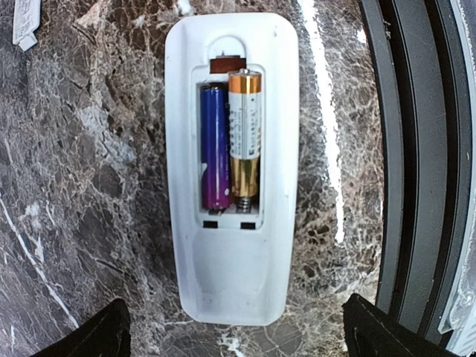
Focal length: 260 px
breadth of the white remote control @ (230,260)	4.7cm.
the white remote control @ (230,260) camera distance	9.3cm.
